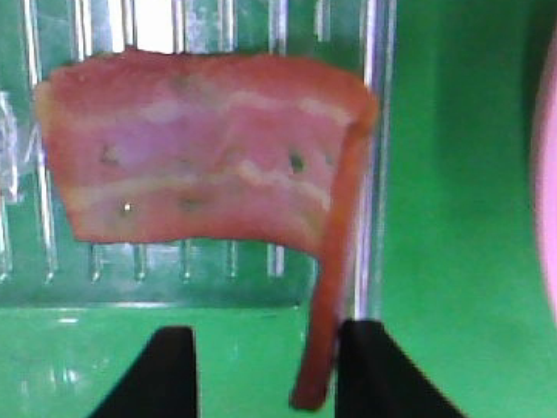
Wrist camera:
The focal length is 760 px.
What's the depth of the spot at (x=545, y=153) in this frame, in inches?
5.8 in

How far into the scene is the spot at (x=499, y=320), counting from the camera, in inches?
7.7 in

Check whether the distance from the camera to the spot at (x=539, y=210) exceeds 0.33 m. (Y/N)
N

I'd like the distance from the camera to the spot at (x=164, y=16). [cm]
16.6 cm

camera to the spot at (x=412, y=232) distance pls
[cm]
18.6 cm

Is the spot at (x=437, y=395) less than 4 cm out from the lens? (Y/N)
N

